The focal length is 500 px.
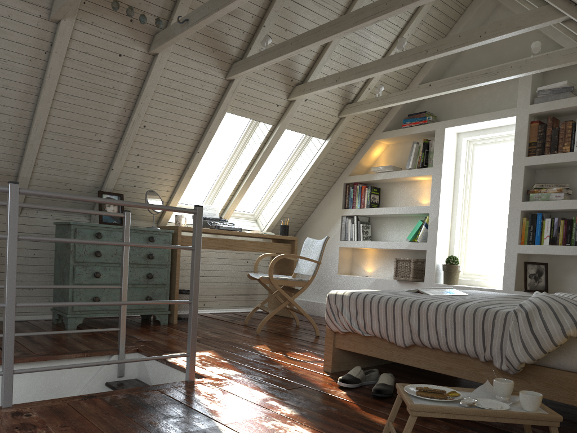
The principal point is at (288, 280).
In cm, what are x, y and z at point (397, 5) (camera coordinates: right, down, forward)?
(54, -137, 247)

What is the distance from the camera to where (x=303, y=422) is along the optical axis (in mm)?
1846

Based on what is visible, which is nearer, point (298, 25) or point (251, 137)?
point (298, 25)

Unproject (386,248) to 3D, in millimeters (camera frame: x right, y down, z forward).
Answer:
(923, -306, 4653)

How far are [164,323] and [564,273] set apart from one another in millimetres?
3094

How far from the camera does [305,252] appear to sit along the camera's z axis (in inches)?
169

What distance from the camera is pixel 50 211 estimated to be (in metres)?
3.89

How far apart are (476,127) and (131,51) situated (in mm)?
2737

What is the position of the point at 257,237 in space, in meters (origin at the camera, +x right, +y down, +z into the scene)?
(-0.29, -0.41, 4.63)

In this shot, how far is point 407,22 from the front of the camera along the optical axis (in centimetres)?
392

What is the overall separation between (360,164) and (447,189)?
1010 mm

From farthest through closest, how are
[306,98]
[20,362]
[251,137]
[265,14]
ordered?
[251,137], [306,98], [265,14], [20,362]

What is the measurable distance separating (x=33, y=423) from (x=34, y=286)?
113 centimetres

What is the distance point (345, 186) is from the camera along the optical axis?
5.09m

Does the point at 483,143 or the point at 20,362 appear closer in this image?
the point at 20,362

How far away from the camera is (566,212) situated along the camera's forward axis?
3.66 metres

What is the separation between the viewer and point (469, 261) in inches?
174

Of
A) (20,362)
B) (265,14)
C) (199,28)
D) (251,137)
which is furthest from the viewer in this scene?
(251,137)

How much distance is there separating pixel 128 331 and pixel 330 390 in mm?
1850

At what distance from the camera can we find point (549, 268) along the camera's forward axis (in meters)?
3.76

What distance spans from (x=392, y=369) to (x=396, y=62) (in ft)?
6.41

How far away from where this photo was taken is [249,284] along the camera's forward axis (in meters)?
5.24

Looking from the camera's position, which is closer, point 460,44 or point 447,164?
point 460,44
